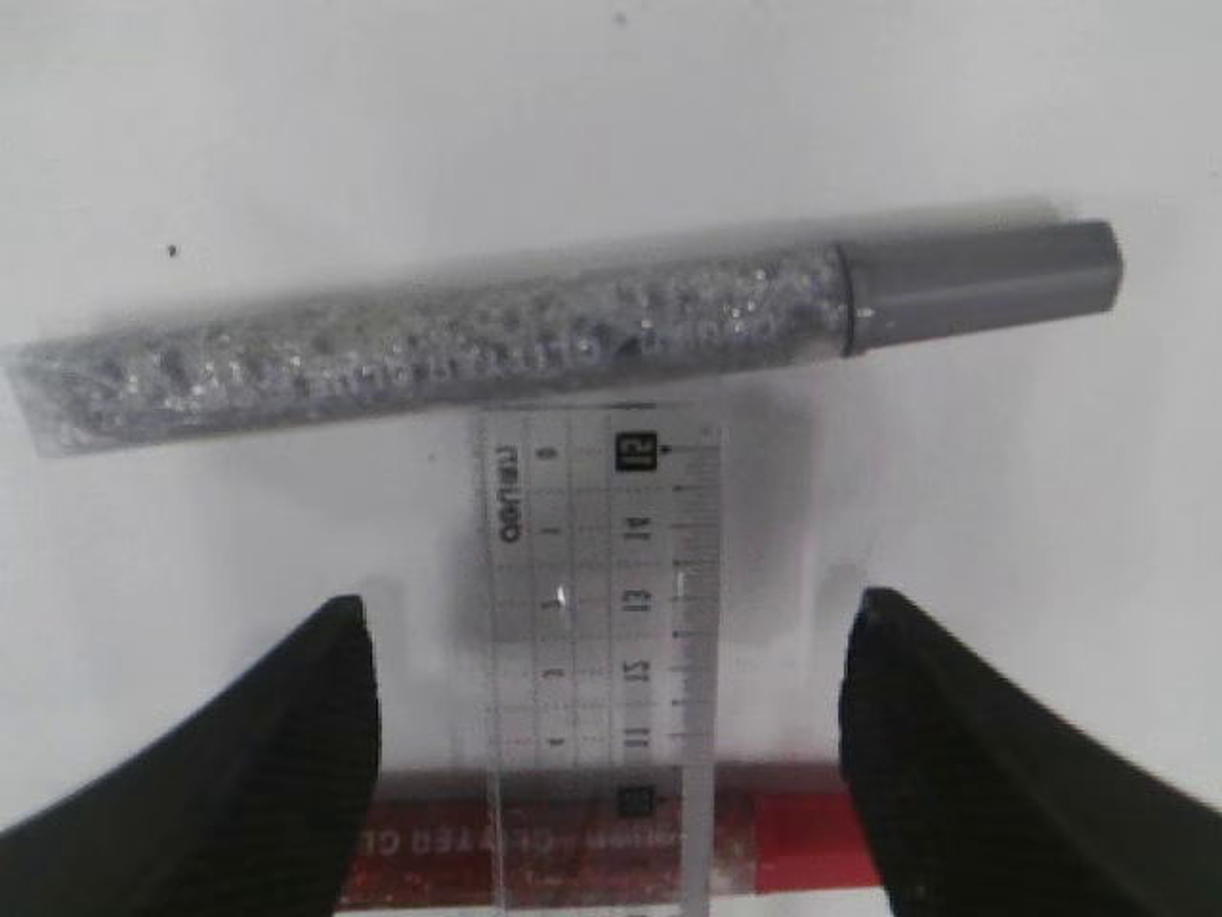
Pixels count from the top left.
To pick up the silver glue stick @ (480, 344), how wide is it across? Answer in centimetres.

1.3 centimetres

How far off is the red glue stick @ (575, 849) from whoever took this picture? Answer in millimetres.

132 millimetres

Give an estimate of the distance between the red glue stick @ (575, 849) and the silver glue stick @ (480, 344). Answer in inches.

2.9 inches

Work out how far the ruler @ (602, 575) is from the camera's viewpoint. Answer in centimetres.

11.6 centimetres

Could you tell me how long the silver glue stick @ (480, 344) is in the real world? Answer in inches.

5.1 inches

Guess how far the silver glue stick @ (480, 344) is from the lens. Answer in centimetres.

10.7 centimetres

